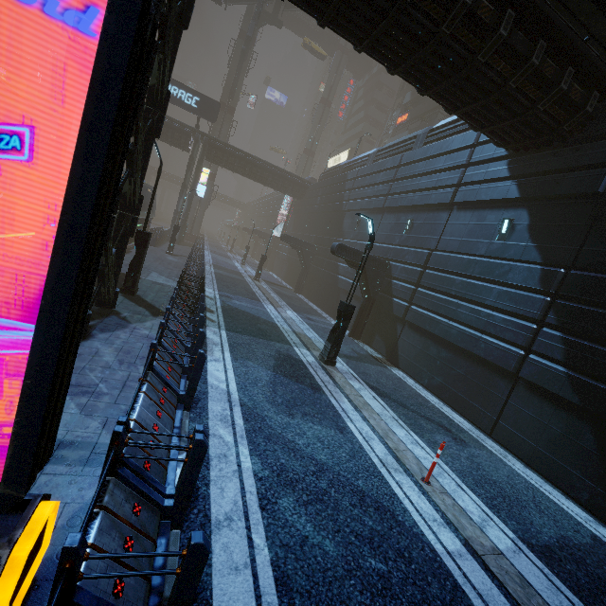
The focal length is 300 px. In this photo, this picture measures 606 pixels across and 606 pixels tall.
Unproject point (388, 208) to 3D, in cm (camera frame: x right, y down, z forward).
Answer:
(552, -607, 1953)

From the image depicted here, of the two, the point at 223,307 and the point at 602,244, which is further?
the point at 223,307

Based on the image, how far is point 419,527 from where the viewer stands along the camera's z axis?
5.11m

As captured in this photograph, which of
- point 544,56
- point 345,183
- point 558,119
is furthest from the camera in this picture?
point 345,183

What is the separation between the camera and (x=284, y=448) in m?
5.91

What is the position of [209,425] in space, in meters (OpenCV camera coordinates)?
(-1.78, 2.34, 5.79)

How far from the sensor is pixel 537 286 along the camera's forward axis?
992 cm

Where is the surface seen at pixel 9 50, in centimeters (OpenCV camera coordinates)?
(-2531, -2180, 2617)

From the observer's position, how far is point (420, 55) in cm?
864

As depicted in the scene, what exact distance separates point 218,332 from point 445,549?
8.61 metres

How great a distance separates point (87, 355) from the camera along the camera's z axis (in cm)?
666

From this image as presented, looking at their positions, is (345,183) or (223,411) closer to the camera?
(223,411)

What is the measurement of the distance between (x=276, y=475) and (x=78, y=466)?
9.39 ft

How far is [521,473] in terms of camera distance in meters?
8.39

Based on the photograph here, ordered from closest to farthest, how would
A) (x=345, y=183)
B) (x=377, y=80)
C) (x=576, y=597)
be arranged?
(x=576, y=597) → (x=345, y=183) → (x=377, y=80)

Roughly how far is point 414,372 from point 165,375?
11408 millimetres

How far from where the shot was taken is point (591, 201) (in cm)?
936

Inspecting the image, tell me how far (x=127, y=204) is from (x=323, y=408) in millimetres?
8066

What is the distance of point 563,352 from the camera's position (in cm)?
878

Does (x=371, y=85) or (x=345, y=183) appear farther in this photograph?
(x=371, y=85)

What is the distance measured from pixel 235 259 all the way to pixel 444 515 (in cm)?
3920

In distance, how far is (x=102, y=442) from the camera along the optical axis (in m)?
4.55

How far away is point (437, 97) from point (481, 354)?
912cm
